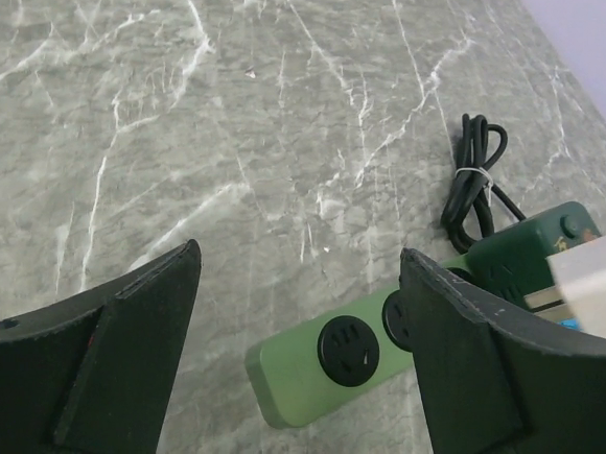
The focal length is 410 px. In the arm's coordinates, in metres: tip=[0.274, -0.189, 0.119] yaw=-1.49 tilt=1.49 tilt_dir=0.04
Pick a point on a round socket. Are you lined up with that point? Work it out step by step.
Round socket: pixel (348, 344)
Going straight down, the gripper lands at: (219, 332)
Offset right in the image ~ 0.062 m
Offset up in the image ~ -0.007 m
Image right, in the arm's axes = (cos(yaw), sin(yaw)) = (cos(-1.49), sin(-1.49)) = (0.081, -0.997)
Image up, in the arm's axes = (-sin(yaw), cos(yaw)) = (0.997, 0.081)
Move = offset right * image right + offset up * image up = 0.062 * (0.081, -0.997) + (-0.007) * (0.997, 0.081) = (-0.002, -0.062) m
Target = tip + move = (0.274, -0.189) + (-0.002, -0.062) = (0.272, -0.251) m
Distance to move = sqrt((-0.002)**2 + (-0.062)**2) = 0.062 m
Lined up (within 0.02 m)? 0.062 >= 0.02, so no
